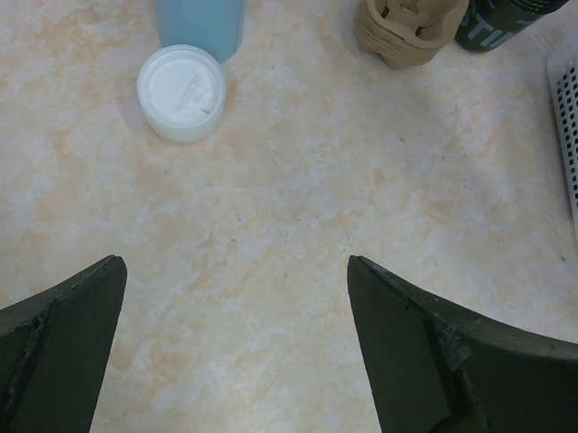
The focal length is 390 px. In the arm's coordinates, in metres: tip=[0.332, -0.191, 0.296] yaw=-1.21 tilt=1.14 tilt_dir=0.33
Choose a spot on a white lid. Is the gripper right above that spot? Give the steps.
White lid: at (181, 81)
Where the gripper would land: (217, 304)
Gap right in the image ≈ -0.044 m
Gap up in the image ≈ 0.229 m
Image right, in the arm's axes = (cos(yaw), sin(yaw)) = (cos(-1.21), sin(-1.21)) = (0.353, -0.936)
Image up, in the arm's axes = (-sin(yaw), cos(yaw)) = (0.936, 0.353)
Move = gap right × image right + gap up × image up = -0.044 × (0.353, -0.936) + 0.229 × (0.936, 0.353) = (0.199, 0.122) m
Target = tip + move = (0.332, -0.191) + (0.199, 0.122) = (0.531, -0.069) m
Length of the move = √(0.199² + 0.122²) = 0.233 m
Lined up (within 0.02 m)? 0.233 ≥ 0.02, so no
